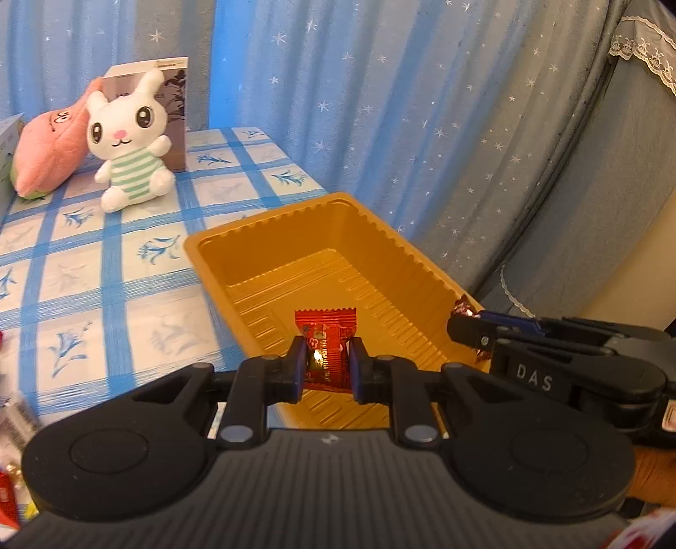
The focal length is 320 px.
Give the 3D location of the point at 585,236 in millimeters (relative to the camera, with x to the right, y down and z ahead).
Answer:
(820, -98, 761)

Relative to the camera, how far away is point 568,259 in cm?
83.3

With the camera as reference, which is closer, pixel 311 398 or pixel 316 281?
pixel 311 398

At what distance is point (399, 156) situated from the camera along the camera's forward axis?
85.5 cm

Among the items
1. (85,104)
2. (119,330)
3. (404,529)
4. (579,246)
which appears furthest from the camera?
(579,246)

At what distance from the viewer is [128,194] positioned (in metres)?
0.364

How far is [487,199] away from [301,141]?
0.711 metres

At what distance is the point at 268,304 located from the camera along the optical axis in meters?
0.329

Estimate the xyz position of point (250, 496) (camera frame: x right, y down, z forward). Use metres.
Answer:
(-0.014, 0.039, 0.042)

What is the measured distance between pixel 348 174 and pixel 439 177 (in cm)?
32.9

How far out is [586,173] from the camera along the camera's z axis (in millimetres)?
714

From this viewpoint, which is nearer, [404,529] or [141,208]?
[404,529]

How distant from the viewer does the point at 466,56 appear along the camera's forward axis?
0.657 metres

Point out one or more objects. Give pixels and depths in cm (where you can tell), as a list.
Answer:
- bright red wrapped candy [325,338]: 15.2 cm
- pink plush [46,143]
- empty orange plastic tray [295,236]: 36.5 cm
- white bunny plush [128,139]: 32.8 cm

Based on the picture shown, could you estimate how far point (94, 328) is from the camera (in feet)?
0.828

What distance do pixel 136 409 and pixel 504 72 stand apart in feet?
3.445

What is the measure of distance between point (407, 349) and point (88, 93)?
57.5 cm

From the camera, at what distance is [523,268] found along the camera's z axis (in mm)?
1017
